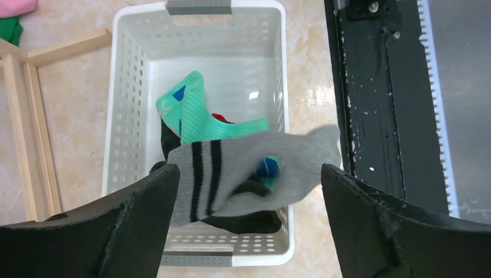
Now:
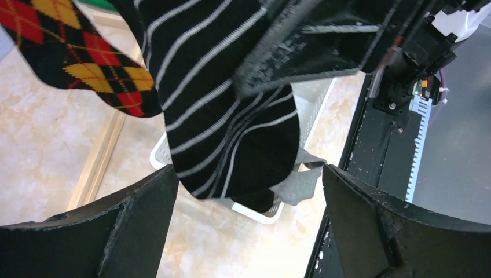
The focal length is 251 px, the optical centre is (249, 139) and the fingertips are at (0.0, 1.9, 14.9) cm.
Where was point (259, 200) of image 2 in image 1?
[260, 218]
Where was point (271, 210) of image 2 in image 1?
[282, 232]
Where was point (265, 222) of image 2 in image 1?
[282, 262]
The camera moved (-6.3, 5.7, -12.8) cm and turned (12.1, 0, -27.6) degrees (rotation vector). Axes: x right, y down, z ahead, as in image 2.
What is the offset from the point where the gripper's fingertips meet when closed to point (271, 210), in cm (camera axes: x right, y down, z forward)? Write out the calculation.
In image 1: (282, 232)
Lens distortion: small
With the camera's turn undone = (282, 232) rotated by (-12.1, 0, 27.6) degrees = (220, 302)
Shift in y = 302 - 210 = 92 px
Pixels from centre = 302 - 139 = 163 px
Depth = (focal length * move down - pixels from centre * move ahead) / shift = (251 * 5.7 - 163 * (-12.8)) / 92 = (1430.7 - (-2086.4)) / 92 = 3517.1 / 92 = 38.2 cm
Right of the camera = (x - centre x) * depth / focal length = (271 - 249) * 38.2 / 251 = 3.3 cm
Down from the camera = (y - centre y) * depth / focal length = (210 - 139) * 38.2 / 251 = 10.8 cm
From the fingertips = (right, down, depth) - fingertips = (3.3, 10.8, 38.2) - (0.0, 1.9, 14.9) = (3.3, 8.9, 23.3) cm
Between the fingers? no
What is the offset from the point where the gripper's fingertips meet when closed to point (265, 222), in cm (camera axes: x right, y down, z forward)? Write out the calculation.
In image 1: (282, 262)
Lens distortion: small
With the camera's turn undone = (282, 262) rotated by (-12.1, 0, 27.6) degrees = (203, 336)
Shift in y = 336 - 222 = 114 px
Pixels from centre = 336 - 139 = 197 px
Depth = (focal length * move down - pixels from centre * move ahead) / shift = (251 * 5.7 - 197 * (-12.8)) / 114 = (1430.7 - (-2521.6)) / 114 = 3952.3 / 114 = 34.7 cm
Right of the camera: about 2.2 cm
Down from the camera: about 11.6 cm
From the fingertips = (right, down, depth) - fingertips = (2.2, 11.6, 34.7) - (0.0, 1.9, 14.9) = (2.2, 9.7, 19.8) cm
Between the fingers? no
